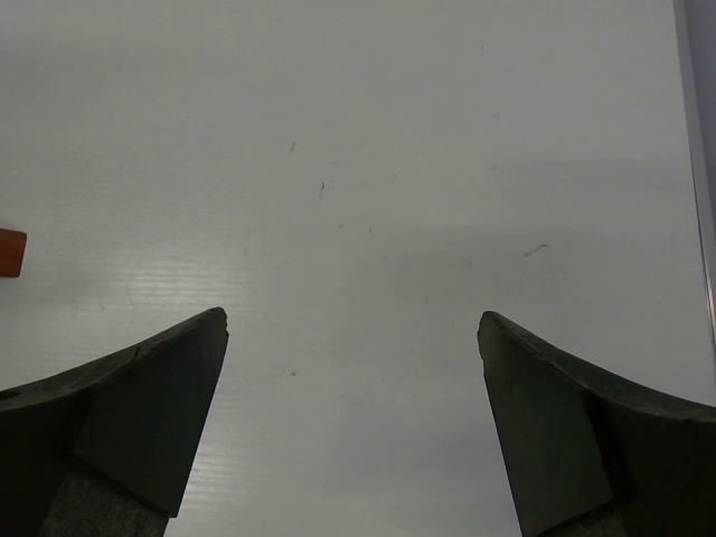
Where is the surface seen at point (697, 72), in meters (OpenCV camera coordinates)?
(0.250, -0.147, 0.330)

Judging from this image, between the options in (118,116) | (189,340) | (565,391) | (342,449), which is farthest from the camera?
(118,116)

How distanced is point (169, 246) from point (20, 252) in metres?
0.093

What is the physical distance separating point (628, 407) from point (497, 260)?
0.761ft

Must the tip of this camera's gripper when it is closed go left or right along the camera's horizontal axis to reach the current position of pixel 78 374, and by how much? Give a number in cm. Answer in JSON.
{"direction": "left", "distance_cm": 5.4}

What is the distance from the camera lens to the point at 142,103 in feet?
0.986

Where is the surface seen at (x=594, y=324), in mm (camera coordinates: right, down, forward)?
(151, 39, 291)

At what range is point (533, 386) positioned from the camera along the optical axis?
0.100 m

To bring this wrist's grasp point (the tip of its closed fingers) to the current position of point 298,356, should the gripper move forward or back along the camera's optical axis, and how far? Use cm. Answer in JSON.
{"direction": "forward", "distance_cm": 12.8}

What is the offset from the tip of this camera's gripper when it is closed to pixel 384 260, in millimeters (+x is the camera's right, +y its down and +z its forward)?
(17, -22, 142)

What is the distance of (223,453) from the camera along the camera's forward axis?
0.871 feet

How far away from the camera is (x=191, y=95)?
11.95 inches

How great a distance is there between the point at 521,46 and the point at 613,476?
0.332 metres

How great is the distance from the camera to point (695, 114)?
32.3cm

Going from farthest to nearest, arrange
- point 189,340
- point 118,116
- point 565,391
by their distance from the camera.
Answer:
1. point 118,116
2. point 189,340
3. point 565,391

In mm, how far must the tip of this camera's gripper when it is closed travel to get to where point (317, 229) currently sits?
152

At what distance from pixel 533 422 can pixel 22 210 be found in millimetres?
329

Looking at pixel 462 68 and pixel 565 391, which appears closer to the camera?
pixel 565 391

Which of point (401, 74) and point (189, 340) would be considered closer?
point (189, 340)

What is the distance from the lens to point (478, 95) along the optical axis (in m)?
0.315

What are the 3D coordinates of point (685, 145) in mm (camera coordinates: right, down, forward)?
(232, -88, 317)

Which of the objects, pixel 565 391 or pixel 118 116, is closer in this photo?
pixel 565 391

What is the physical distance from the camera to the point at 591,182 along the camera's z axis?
12.14 inches

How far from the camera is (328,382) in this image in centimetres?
27.6

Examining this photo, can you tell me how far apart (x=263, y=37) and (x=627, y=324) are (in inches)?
12.69

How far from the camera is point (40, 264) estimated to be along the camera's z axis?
279 mm

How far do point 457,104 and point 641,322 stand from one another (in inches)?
7.71
